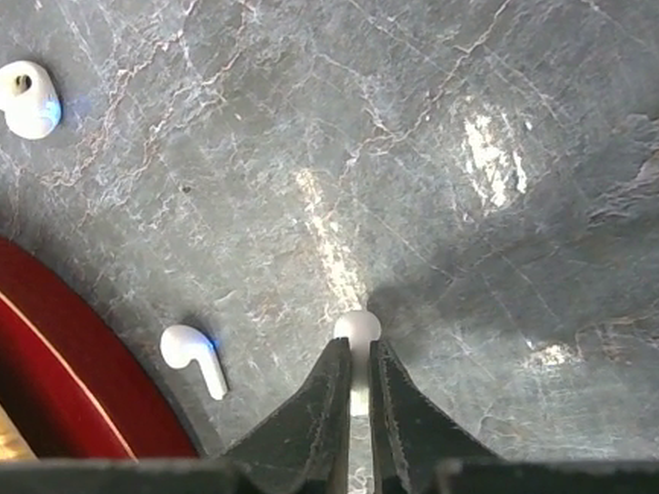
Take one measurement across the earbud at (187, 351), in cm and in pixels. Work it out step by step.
Actual span ≈ 2.7 cm
Endpoints: (162, 333), (224, 377)
Span in pixels = √((224 - 162)² + (377 - 333)²) = 76 px
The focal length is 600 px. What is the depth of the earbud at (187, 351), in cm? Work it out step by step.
Depth = focal length · actual span / span in pixels = 600 · 2.7 / 76 = 21.3 cm
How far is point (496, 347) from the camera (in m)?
0.152
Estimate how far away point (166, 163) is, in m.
0.188
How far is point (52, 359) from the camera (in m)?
0.276
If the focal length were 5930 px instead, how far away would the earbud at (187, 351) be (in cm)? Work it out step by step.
Depth = focal length · actual span / span in pixels = 5930 · 2.7 / 76 = 210.7 cm
